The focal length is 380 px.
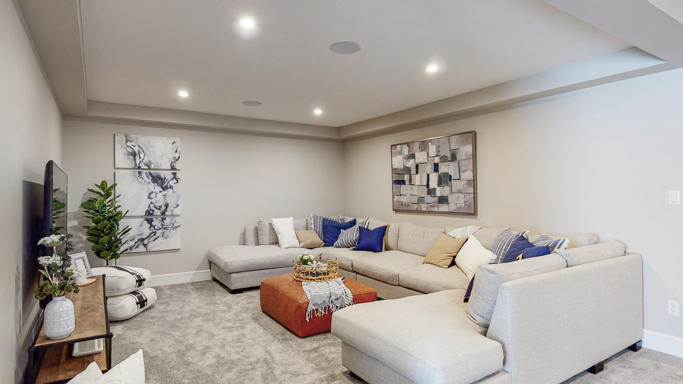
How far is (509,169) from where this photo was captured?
14.1ft

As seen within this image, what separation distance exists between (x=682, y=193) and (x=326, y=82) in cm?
326

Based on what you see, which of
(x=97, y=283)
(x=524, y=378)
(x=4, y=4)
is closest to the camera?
(x=4, y=4)

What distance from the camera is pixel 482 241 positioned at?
4129 millimetres

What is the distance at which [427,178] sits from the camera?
17.1 ft

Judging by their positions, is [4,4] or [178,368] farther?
[178,368]

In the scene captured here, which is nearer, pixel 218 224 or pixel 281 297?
pixel 281 297

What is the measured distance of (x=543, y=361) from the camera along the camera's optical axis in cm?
227

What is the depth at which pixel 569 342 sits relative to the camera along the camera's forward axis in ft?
8.01

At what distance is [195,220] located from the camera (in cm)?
564

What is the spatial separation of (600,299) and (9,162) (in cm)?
364

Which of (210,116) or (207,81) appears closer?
(207,81)

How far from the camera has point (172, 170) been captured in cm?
546

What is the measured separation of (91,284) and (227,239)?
2.65m

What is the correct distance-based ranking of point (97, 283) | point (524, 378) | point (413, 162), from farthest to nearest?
point (413, 162) → point (97, 283) → point (524, 378)

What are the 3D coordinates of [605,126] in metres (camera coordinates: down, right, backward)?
(-0.60, 2.42, -3.46)

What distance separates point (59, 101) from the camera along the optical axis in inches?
156

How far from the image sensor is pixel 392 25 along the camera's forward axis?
8.64ft

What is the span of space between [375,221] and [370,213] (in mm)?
636

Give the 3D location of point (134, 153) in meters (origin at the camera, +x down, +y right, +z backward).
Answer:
(-0.53, -2.84, -5.18)

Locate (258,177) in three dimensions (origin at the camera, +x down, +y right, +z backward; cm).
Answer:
(-24, -137, -623)

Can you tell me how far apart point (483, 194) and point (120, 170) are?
15.5 ft

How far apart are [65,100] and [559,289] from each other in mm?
4797
